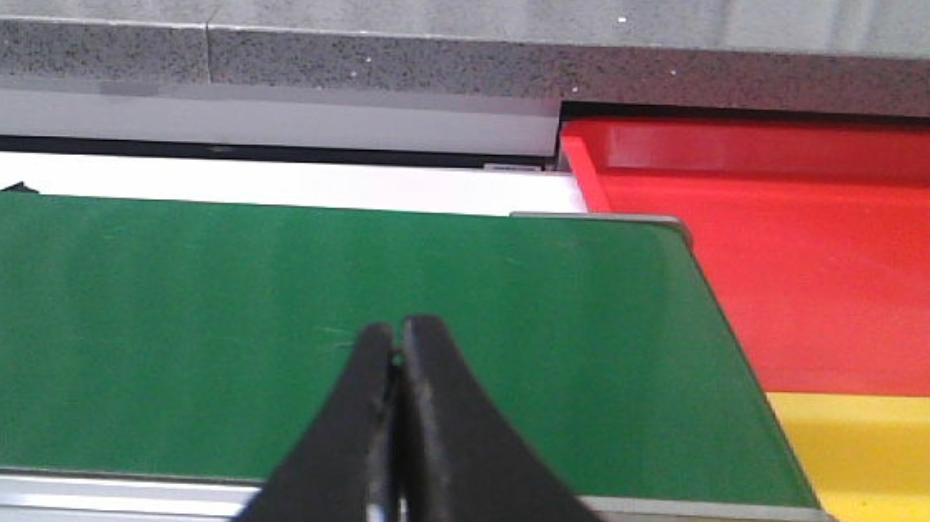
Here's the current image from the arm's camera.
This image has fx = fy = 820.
1. If this photo were rotated 90 degrees counterclockwise, would the green conveyor belt at (52, 333) end up nearer the bottom or top?
a) top
b) bottom
b)
2. In the camera image, with column numbers increasing rightward, does the green conveyor belt at (52, 333) have a larger or smaller column number than the gripper?
a) smaller
b) larger
a)
